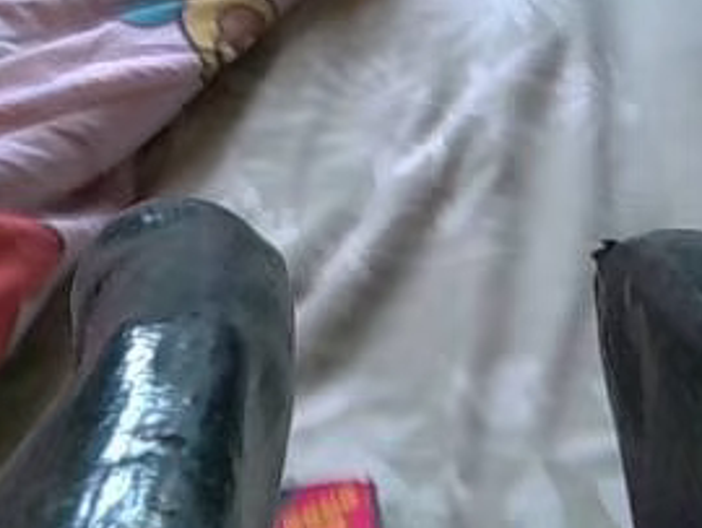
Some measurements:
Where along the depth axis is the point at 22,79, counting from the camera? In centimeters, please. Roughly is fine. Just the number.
49
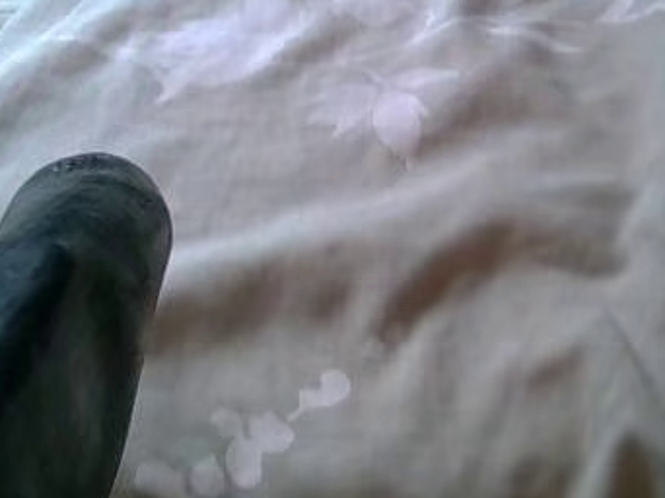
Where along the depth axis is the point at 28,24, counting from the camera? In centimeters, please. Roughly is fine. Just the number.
32
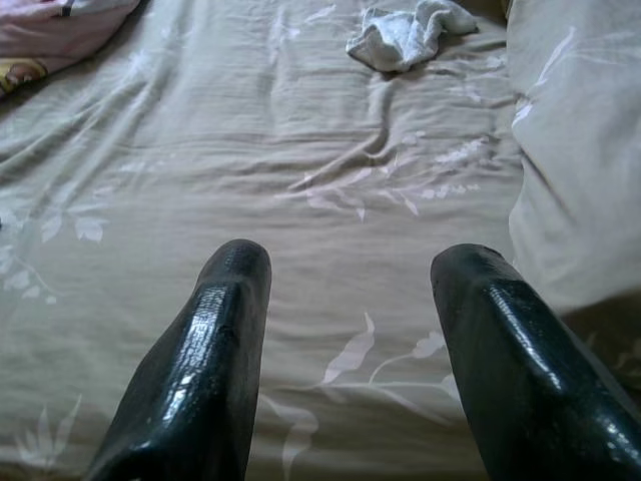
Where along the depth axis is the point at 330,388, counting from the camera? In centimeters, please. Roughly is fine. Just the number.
33
